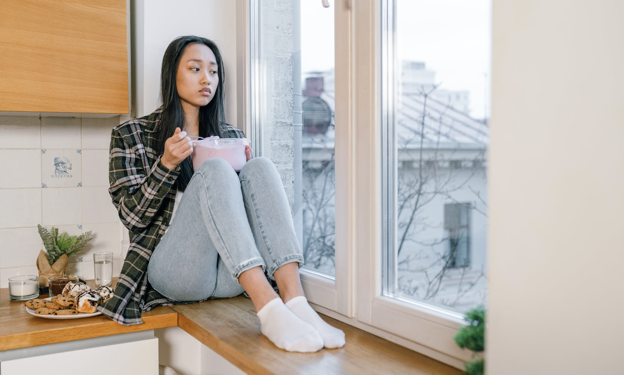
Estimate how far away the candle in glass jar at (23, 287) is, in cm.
166.8
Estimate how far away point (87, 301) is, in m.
1.45
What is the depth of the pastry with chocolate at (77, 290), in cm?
152.6
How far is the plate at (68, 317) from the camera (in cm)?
141.2
